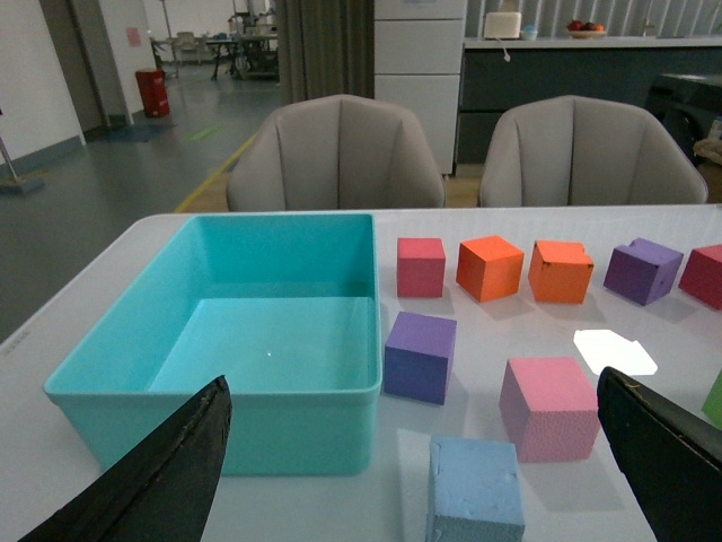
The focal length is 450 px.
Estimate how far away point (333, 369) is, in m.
0.48
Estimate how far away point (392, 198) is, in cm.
101.7
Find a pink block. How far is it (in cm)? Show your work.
Pixel: (547, 401)
Endpoints: (548, 358), (550, 461)
Size in the image = √((550 - 548)² + (461 - 358)²) = 103 px
Physical size ≈ 8.4 cm
Distance = focal length × physical size / size in the image = 450 × 8.4 / 103 = 36.7 cm
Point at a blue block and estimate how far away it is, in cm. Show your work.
Pixel: (475, 494)
Endpoints: (429, 489), (519, 489)
Size in the image = 519 - 429 = 90 px
Physical size ≈ 5.7 cm
Distance = focal length × physical size / size in the image = 450 × 5.7 / 90 = 28.5 cm
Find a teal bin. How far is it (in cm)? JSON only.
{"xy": [260, 299], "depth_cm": 59.4}
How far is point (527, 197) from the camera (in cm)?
102.2
